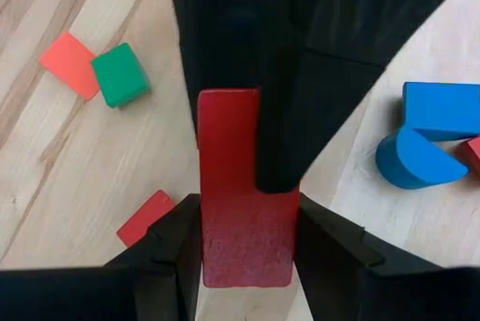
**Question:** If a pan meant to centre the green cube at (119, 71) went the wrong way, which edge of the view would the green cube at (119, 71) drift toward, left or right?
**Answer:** left

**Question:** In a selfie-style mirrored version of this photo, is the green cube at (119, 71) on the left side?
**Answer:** no

